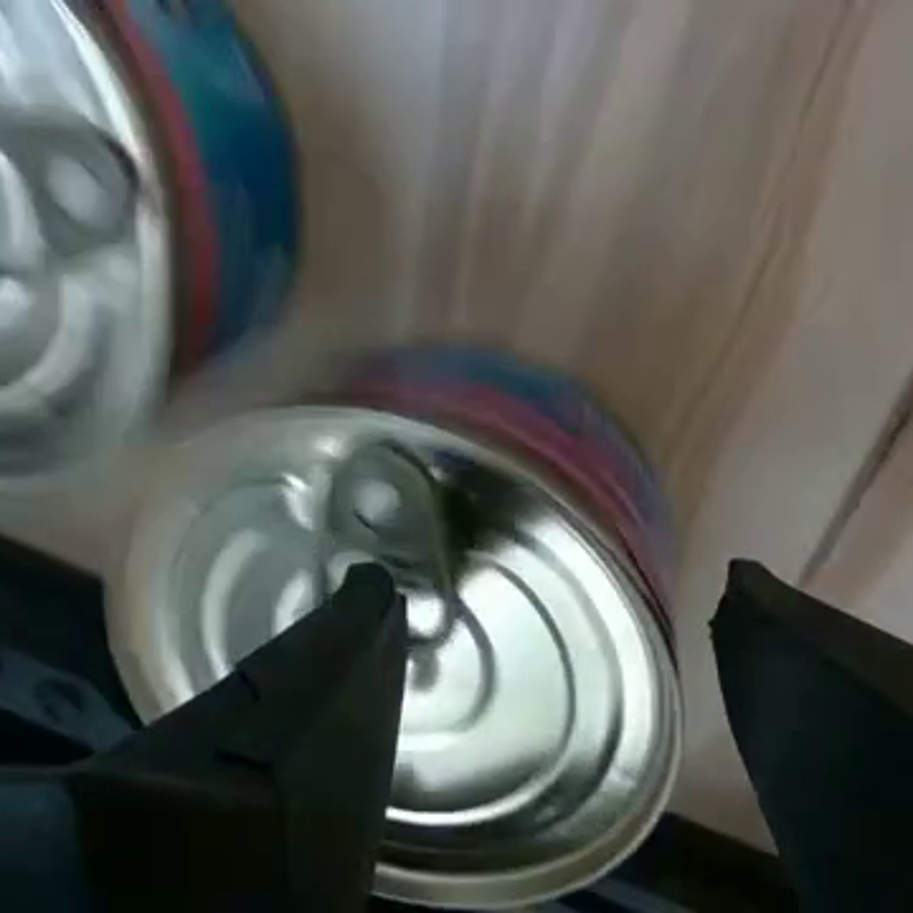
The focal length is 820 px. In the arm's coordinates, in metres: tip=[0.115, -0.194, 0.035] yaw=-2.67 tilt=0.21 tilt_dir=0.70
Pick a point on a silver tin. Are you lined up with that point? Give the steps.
Silver tin: pixel (513, 673)
Where the gripper would land: (562, 593)
Gap right in the image ≈ -0.006 m
Gap up in the image ≈ -0.015 m
Image right, in the arm's axes = (cos(yaw), sin(yaw)) = (cos(-2.67), sin(-2.67)) = (-0.891, -0.454)
Image up, in the arm's axes = (-sin(yaw), cos(yaw)) = (0.454, -0.891)
Move = gap right * image right + gap up * image up = -0.006 * (-0.891, -0.454) + (-0.015) * (0.454, -0.891) = (-0.001, 0.016) m
Target = tip + move = (0.115, -0.194) + (-0.001, 0.016) = (0.114, -0.178) m
Length of the move = sqrt((-0.001)^2 + 0.016^2) = 0.016 m
Lined up (within 0.02 m)? 0.016 < 0.02, so yes
